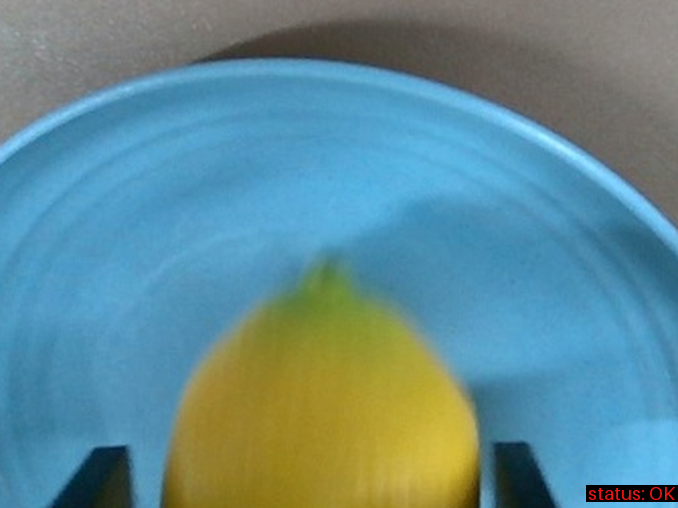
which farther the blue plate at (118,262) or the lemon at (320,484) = The blue plate
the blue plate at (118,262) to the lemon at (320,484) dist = 8 centimeters
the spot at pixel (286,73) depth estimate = 16 centimeters
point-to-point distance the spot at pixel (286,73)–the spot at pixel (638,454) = 12 centimeters
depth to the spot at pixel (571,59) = 16 centimeters
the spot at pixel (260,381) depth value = 15 centimeters
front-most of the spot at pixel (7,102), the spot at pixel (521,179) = The spot at pixel (521,179)
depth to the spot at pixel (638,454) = 18 centimeters
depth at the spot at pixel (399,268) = 18 centimeters
